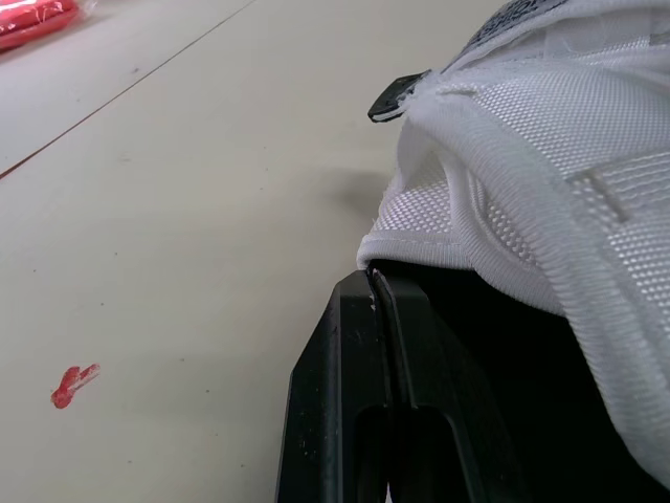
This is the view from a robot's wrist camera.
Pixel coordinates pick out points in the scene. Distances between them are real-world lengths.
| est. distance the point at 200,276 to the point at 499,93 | 0.098m. |
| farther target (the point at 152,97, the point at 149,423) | The point at 152,97. |
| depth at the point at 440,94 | 0.090m. |
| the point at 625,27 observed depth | 0.084m. |
